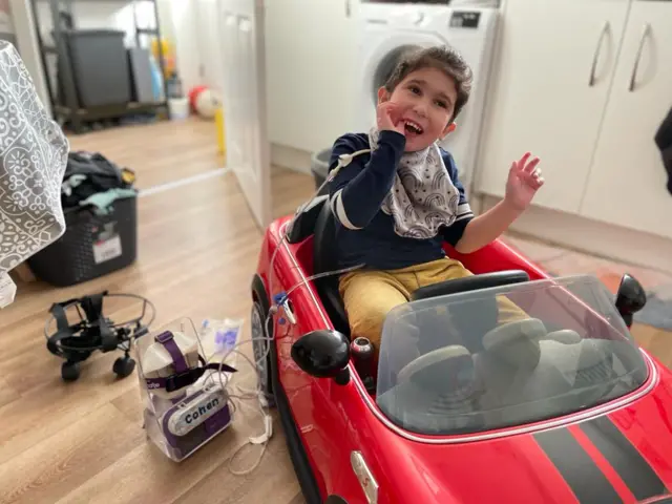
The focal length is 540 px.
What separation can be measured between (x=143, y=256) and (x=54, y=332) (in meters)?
0.52

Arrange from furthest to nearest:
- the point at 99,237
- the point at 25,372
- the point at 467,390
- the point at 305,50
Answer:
the point at 305,50
the point at 99,237
the point at 25,372
the point at 467,390

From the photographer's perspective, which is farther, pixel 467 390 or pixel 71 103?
pixel 71 103

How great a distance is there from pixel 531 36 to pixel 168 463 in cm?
186

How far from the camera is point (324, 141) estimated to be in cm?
284

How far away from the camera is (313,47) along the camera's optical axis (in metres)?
2.70

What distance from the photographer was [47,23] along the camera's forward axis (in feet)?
11.4

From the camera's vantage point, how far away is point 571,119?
6.61 ft

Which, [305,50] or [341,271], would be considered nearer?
[341,271]

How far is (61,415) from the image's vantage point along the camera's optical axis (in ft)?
4.19

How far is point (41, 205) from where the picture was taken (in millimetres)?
1000

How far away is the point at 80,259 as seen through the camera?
5.81ft

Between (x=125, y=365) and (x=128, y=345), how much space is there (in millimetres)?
99

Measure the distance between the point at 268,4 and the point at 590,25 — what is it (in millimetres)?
1573

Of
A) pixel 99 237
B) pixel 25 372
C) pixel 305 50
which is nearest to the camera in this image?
pixel 25 372

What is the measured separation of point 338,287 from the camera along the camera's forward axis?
1.12m

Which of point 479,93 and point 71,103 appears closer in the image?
point 479,93

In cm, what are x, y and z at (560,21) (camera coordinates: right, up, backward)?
(80, 82, -193)

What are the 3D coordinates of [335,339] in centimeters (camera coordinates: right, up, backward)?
(0, -12, -76)

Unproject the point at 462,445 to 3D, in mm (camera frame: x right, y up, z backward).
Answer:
(167, -256, -716)

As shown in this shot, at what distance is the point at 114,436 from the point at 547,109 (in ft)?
5.95

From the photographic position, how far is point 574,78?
196cm

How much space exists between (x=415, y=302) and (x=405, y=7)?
1719mm
